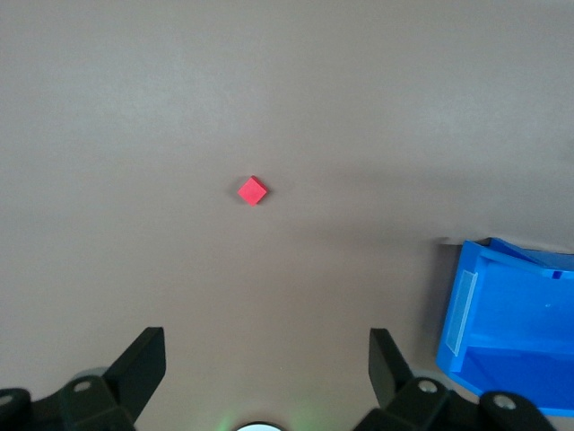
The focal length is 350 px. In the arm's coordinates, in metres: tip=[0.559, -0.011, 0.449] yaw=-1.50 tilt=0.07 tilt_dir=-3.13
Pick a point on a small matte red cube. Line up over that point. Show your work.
Small matte red cube: at (254, 189)
Where the gripper would land: (285, 213)
Error right in the image ≈ -0.050 m
Error up in the image ≈ 0.047 m
Image right, in the arm's axes = (cos(yaw), sin(yaw)) = (cos(-1.50), sin(-1.50)) = (0.071, -0.997)
Image up, in the arm's axes = (-sin(yaw), cos(yaw)) = (0.997, 0.071)
Move = error right · image right + error up · image up = -0.050 · (0.071, -0.997) + 0.047 · (0.997, 0.071) = (0.043, 0.053) m
Target = tip + move = (0.559, -0.011) + (0.043, 0.053) = (0.602, 0.042) m
Length of the move = √(0.043² + 0.053²) = 0.068 m
Lined up before the move (within 0.02 m)? 0.068 ≥ 0.02, so no
